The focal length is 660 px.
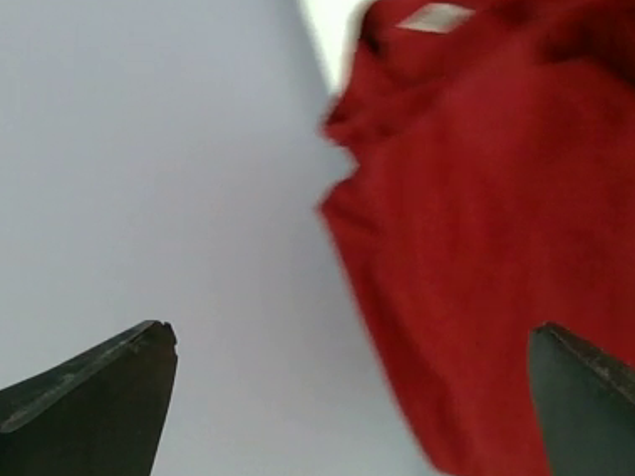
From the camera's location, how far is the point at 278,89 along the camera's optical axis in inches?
19.44

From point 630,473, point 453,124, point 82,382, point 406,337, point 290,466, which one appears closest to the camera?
point 630,473

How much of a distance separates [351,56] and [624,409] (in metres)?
0.34

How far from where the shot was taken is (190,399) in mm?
445

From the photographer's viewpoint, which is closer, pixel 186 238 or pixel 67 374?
pixel 67 374

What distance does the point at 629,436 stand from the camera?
0.279ft

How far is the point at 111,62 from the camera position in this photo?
1.518ft

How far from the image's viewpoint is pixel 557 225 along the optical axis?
0.25 meters

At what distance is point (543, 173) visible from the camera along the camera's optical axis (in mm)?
234

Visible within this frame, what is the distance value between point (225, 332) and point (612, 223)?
298 mm

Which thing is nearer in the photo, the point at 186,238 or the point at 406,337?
the point at 406,337

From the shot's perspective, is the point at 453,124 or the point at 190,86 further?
the point at 190,86

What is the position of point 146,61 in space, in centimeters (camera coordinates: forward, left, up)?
(47.0, 11.8, 12.3)

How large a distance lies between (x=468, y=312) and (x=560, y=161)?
0.12 metres

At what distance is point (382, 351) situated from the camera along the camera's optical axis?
0.40m

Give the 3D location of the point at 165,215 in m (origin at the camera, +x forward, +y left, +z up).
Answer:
(0.458, 0.103, 0.015)

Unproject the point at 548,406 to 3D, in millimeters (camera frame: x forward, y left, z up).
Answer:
(125, -45, -33)

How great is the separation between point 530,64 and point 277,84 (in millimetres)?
317

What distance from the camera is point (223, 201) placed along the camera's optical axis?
471 millimetres

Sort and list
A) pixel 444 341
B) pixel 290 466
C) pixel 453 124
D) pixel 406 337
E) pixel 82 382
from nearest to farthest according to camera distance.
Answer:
pixel 82 382 < pixel 453 124 < pixel 444 341 < pixel 406 337 < pixel 290 466

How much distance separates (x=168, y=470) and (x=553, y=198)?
31.6 centimetres

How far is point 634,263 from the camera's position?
0.706 ft

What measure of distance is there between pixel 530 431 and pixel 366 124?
0.19 metres
